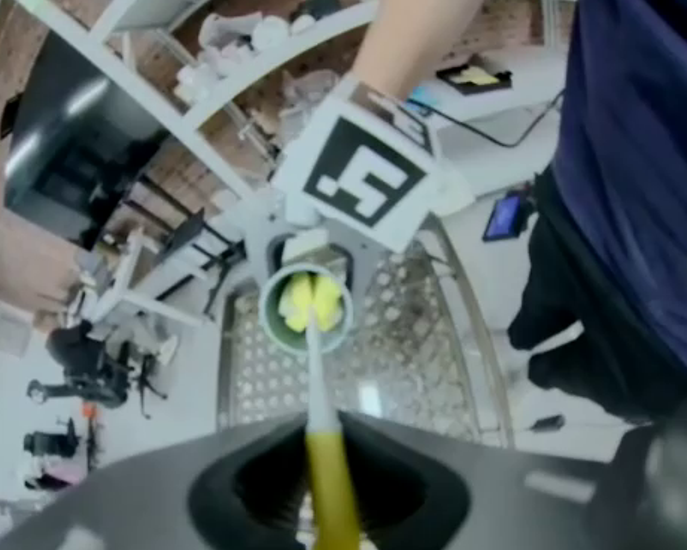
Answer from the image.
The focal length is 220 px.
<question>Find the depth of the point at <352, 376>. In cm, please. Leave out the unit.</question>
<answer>39.0</answer>
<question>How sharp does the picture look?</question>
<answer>Rather soft and blurry</answer>
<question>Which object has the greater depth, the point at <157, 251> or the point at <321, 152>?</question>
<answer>point at <157, 251></answer>
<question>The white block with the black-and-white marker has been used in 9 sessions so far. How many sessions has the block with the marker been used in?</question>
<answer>It has been used in 9 sessions.</answer>
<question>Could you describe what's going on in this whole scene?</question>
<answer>A gripper holds a long tool with a yellow handle, its far end reaching into a pale green cup above a clear, bumpy surface. A person in dark clothing stands on the right with an arm extended near a white block bearing a black-and-white marker. Behind them is a cluttered workspace with shelves, a large dark screen and a brick wall.</answer>
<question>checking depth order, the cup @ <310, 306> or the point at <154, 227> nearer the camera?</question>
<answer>cup @ <310, 306></answer>
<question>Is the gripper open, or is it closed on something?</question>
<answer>Closed on something</answer>
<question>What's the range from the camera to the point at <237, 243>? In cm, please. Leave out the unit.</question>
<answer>171.9</answer>
